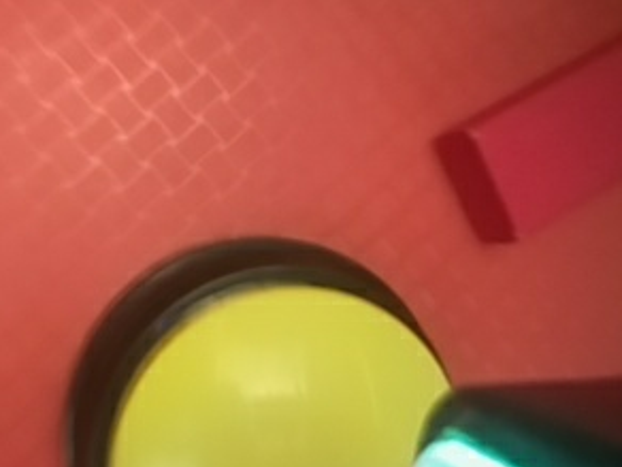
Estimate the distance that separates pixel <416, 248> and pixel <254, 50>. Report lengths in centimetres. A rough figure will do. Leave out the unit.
6
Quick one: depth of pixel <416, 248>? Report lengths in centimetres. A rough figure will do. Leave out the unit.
18
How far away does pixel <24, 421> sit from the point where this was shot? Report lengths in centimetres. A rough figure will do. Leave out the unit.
15
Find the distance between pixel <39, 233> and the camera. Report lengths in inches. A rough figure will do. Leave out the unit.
6
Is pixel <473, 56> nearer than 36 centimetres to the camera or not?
yes
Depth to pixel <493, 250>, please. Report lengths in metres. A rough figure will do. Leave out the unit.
0.19
